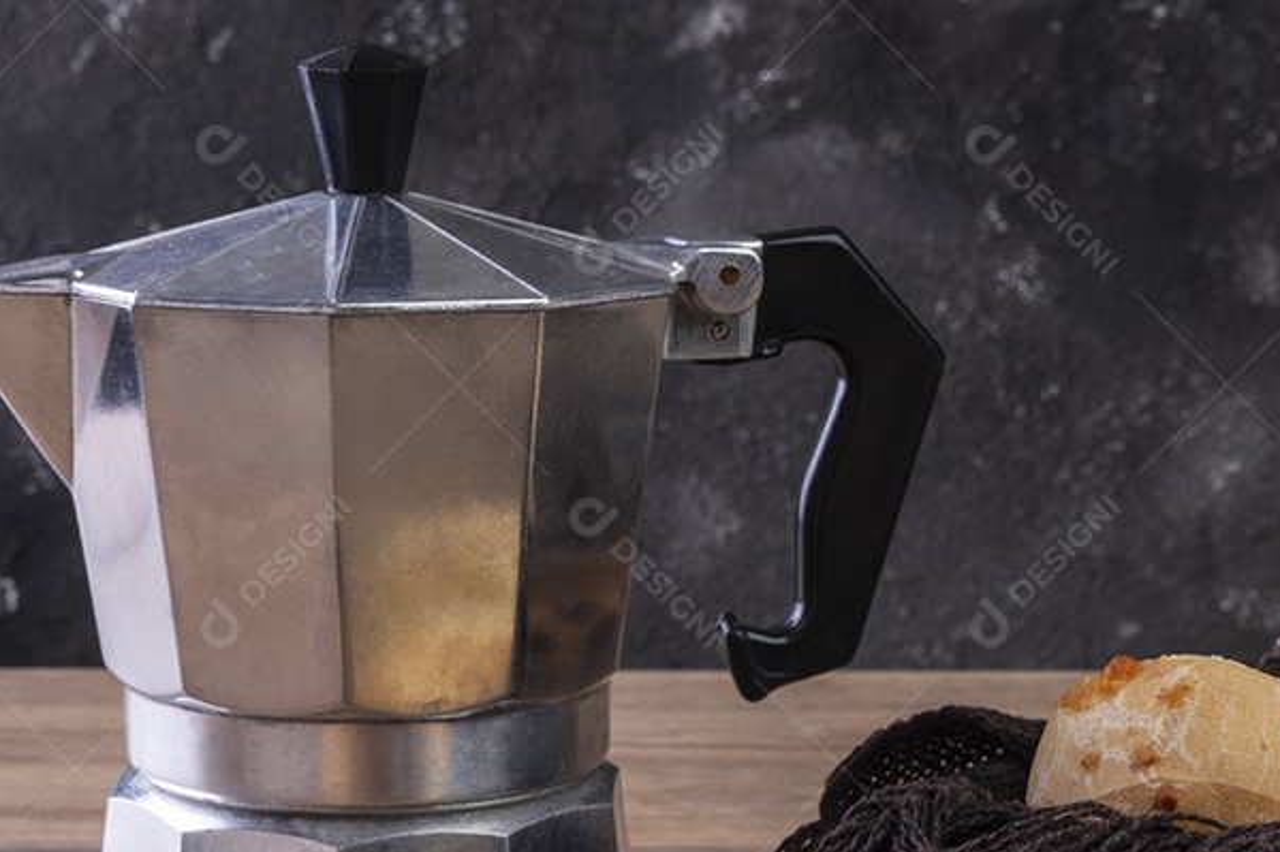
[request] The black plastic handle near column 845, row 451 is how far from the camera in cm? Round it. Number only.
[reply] 63
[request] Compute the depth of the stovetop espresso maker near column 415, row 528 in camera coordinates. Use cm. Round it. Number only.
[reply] 57
